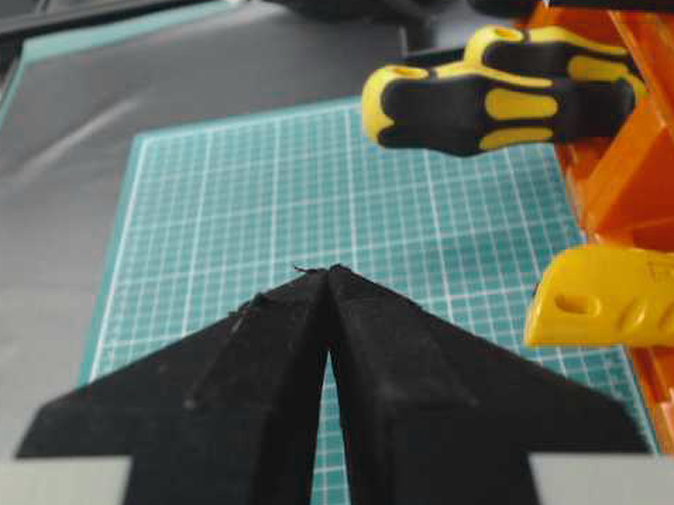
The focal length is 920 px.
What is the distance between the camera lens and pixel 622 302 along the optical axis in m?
0.235

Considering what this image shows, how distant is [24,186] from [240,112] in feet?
0.518

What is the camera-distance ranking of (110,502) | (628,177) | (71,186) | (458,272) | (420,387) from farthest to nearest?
(71,186), (458,272), (628,177), (420,387), (110,502)

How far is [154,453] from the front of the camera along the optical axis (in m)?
0.072

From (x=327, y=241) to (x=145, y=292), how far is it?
0.109 m

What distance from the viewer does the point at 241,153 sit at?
1.990ft

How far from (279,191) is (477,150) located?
27.9cm

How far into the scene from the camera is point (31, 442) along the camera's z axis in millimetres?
73

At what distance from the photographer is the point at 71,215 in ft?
1.957

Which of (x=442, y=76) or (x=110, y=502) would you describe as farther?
(x=442, y=76)

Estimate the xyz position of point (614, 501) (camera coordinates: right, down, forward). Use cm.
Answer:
(2.0, 1.8, 6.8)

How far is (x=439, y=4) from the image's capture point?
69.7 centimetres

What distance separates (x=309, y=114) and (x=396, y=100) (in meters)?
0.336

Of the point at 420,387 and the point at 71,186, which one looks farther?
the point at 71,186

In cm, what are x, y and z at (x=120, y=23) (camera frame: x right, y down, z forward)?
(-18.1, -19.2, 76.4)

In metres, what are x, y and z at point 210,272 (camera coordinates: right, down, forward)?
(-0.073, 0.012, 0.529)

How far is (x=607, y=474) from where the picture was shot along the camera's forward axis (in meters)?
0.071

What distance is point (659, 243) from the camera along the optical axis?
0.281 meters

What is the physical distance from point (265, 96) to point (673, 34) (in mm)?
487

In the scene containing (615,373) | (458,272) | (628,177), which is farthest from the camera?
(458,272)

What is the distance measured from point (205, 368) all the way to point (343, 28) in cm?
63.5

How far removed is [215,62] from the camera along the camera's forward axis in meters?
0.697

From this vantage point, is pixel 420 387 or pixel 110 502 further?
pixel 420 387
